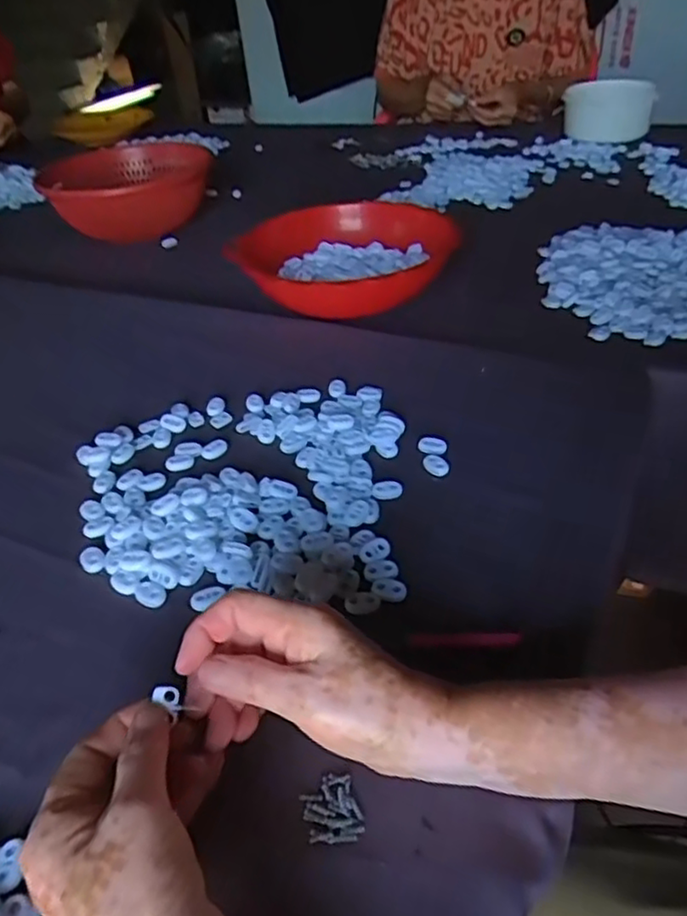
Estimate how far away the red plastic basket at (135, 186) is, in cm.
101.3
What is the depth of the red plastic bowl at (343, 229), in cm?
75.2
